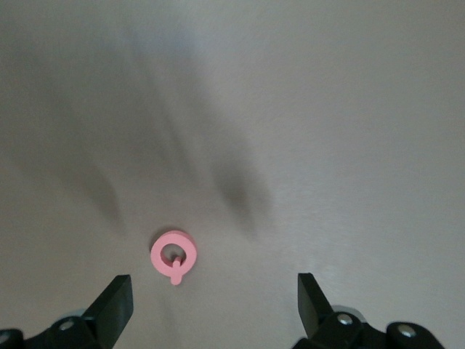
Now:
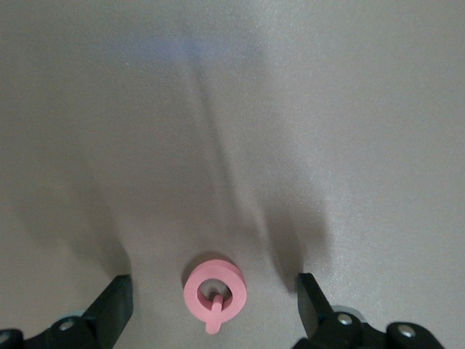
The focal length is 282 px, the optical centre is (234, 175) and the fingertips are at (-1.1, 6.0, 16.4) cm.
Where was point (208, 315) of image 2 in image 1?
[171, 271]
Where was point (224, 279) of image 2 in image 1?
[179, 243]
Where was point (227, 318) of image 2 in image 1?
[185, 271]
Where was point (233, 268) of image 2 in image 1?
[185, 235]
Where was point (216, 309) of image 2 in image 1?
[176, 265]
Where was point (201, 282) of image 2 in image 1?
[162, 247]
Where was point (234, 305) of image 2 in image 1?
[188, 260]
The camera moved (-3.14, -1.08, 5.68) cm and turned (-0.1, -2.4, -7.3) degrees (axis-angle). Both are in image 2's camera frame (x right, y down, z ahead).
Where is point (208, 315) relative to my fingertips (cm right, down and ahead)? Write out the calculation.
In image 1: (171, 271)
Lens distortion: small
Without the rotation = (171, 271) rotated by (0.1, 2.4, 7.3) degrees = (172, 262)
Parallax in y = 262 - 315 = -53 px
Pixels from centre = 262 - 175 = 87 px
Depth = (focal length · move down - pixels from centre · move ahead) / parallax = (282 · (-1.08) - 87 · 5.68) / (-53) = (-304.56 - 494.16) / (-53) = -798.72 / (-53) = 15.1 cm
Right of the camera = (x - centre x) · depth / focal length = (208 - 234) · 15.1 / 282 = -1.4 cm
Down from the camera = (y - centre y) · depth / focal length = (315 - 175) · 15.1 / 282 = 7.5 cm
Offset = (right, down, depth) - fingertips = (-1.4, 7.5, 15.1) - (-1.1, 6.0, 16.4) = (-0.3, 1.5, -1.3) cm
Is that point where the fingertips would close? maybe
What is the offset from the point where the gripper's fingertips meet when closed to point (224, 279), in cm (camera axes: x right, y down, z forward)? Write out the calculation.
In image 1: (179, 243)
Lens distortion: small
Without the rotation = (179, 243) rotated by (0.1, 2.4, 7.3) degrees = (183, 235)
Parallax in y = 235 - 279 = -44 px
Pixels from centre = 235 - 175 = 60 px
Depth = (focal length · move down - pixels from centre · move ahead) / parallax = (282 · (-1.08) - 60 · 5.68) / (-44) = (-304.56 - 340.8) / (-44) = -645.36 / (-44) = 14.7 cm
Right of the camera = (x - centre x) · depth / focal length = (224 - 234) · 14.7 / 282 = -0.5 cm
Down from the camera = (y - centre y) · depth / focal length = (279 - 175) · 14.7 / 282 = 5.4 cm
Offset = (right, down, depth) - fingertips = (-0.5, 5.4, 14.7) - (-1.1, 6.0, 16.4) = (0.6, -0.6, -1.7) cm
Is that point where the fingertips would close? yes
